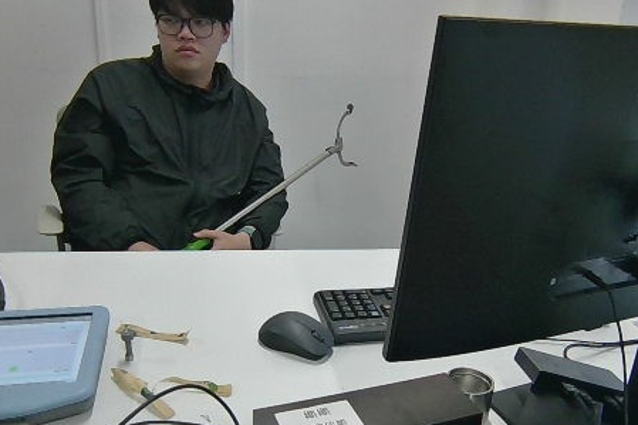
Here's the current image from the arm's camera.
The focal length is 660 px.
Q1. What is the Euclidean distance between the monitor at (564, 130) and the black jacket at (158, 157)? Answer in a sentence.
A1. The monitor at (564, 130) and the black jacket at (158, 157) sit about 1198 mm from each other.

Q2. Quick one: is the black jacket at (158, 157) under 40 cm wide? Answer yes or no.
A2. No.

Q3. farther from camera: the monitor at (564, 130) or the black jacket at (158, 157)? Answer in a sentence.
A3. Ranking the monitor at (564, 130) and the black jacket at (158, 157) by depth, the farther comes out as the black jacket.

